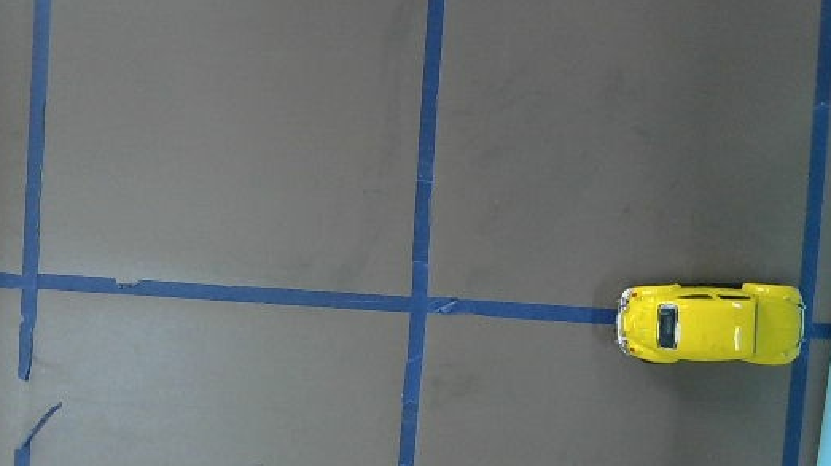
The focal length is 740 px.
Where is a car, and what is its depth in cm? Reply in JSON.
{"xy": [750, 322], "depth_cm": 41.7}
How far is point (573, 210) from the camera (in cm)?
45.5
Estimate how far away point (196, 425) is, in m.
0.468
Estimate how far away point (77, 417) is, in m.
0.469
